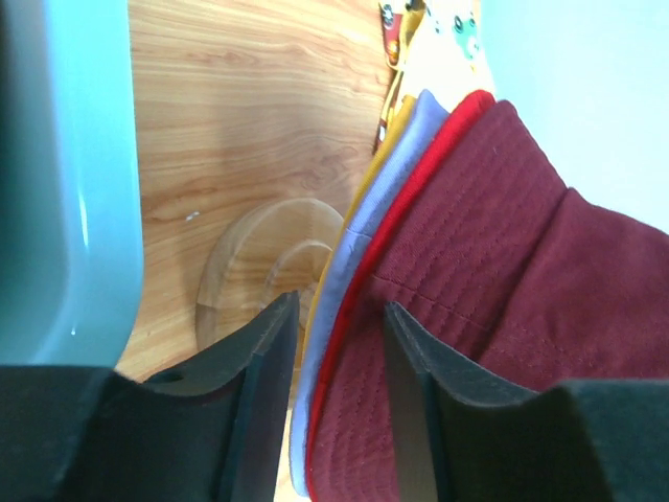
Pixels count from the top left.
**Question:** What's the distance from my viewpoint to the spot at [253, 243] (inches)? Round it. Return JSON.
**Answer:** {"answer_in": 10}

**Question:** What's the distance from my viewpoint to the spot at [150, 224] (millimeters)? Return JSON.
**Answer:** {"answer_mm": 219}

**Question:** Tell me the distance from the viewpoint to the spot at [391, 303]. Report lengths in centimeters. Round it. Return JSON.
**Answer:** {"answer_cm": 14}

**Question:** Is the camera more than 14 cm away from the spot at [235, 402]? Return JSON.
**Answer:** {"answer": false}

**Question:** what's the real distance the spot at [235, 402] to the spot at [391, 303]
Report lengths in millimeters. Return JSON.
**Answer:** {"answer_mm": 79}

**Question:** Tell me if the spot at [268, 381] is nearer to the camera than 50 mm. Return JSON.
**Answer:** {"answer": false}

